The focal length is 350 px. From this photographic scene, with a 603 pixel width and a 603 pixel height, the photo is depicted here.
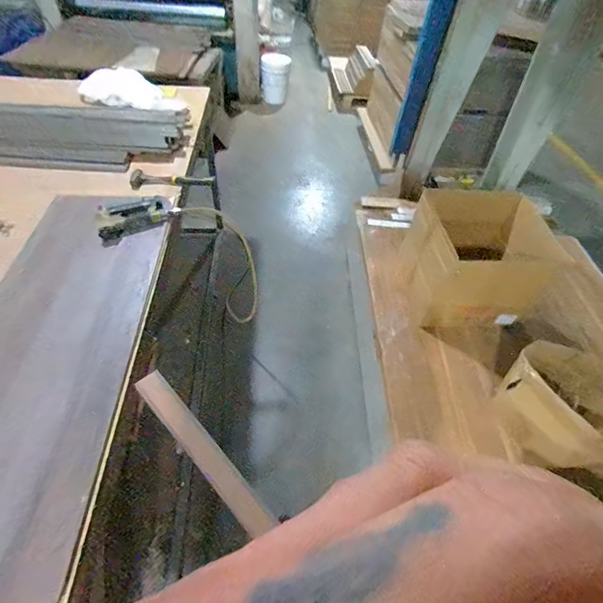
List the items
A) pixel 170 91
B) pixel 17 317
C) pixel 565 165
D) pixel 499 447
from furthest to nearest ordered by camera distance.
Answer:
pixel 565 165
pixel 170 91
pixel 499 447
pixel 17 317

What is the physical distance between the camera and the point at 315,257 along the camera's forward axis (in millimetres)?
2319

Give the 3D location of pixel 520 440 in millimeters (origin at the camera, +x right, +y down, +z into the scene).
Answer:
(729, 462, 1151)

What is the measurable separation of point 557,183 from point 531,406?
4.867ft

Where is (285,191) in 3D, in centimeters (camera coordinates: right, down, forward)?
(-12.2, -85.2, 266.6)

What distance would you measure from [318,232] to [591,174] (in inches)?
60.79

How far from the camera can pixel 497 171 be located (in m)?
2.066

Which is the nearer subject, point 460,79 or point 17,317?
point 17,317

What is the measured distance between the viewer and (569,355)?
1254mm

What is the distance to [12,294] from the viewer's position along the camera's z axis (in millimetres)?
843

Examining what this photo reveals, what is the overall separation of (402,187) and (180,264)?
1440mm

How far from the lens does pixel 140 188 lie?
1136 mm

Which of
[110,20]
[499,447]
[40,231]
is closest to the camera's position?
[40,231]

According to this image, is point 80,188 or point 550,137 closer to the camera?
point 80,188

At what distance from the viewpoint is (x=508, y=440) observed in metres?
1.181

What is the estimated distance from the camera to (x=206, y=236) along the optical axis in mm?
2139

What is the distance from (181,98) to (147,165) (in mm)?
525

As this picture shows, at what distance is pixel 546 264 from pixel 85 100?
6.720ft

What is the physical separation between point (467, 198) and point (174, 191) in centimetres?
138.6

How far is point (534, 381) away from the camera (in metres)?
1.143

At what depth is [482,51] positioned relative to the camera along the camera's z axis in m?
1.630

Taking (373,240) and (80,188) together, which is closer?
(80,188)

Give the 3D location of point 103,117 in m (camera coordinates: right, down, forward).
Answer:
(-0.779, -0.725, 1.359)
